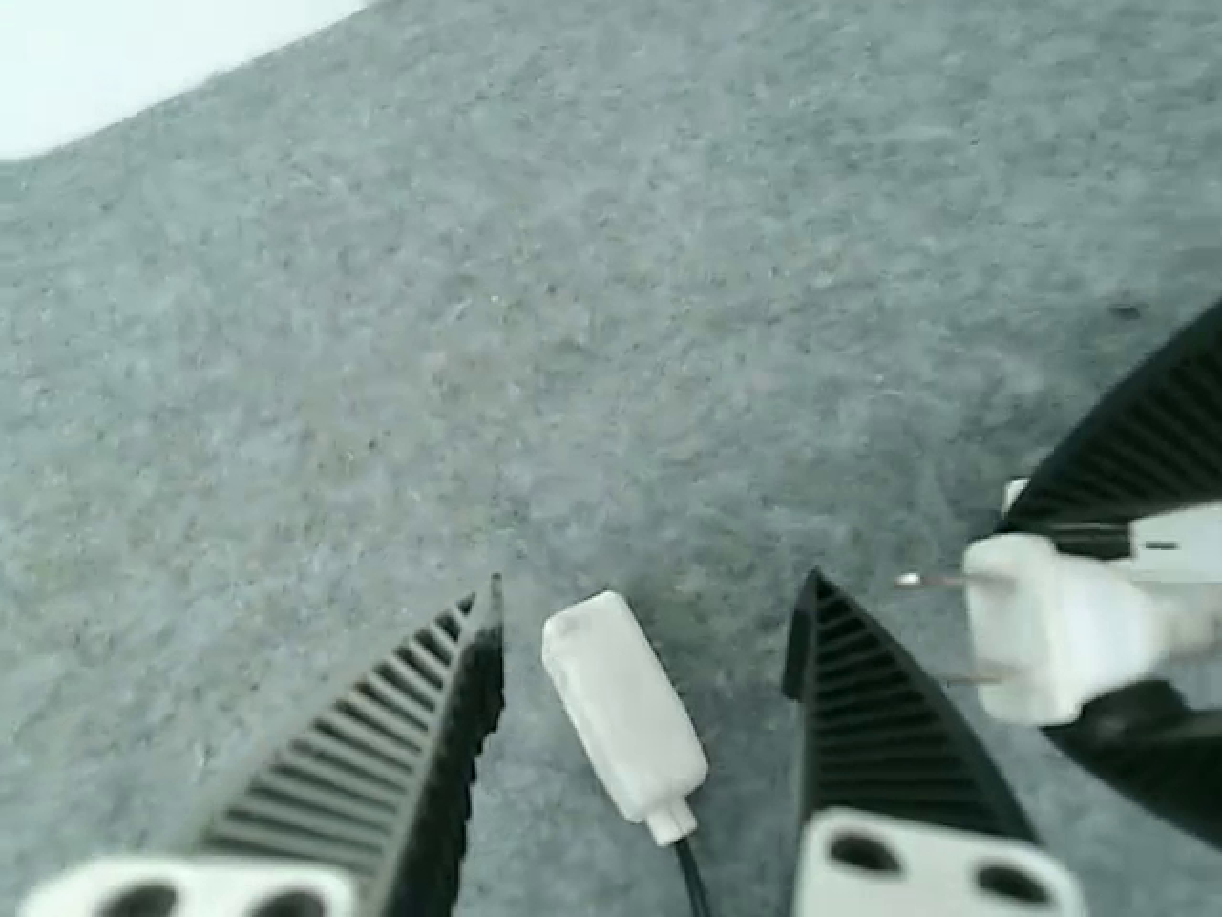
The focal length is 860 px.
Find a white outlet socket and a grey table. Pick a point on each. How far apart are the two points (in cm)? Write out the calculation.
White outlet socket: at (619, 719), depth ≈ 19.4 cm
Grey table: at (573, 289), depth ≈ 28.6 cm
Gap in the image plane ≈ 11.6 cm
Depth gap = 28.6 − 19.4 = 9.2 cm
Straight-line distance = √(gap in the image plane² + depth gap²) = √(11.6² + 9.2²) = 14.8 cm
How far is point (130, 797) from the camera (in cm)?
24.4
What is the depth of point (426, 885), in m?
0.083
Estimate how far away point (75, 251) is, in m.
0.361
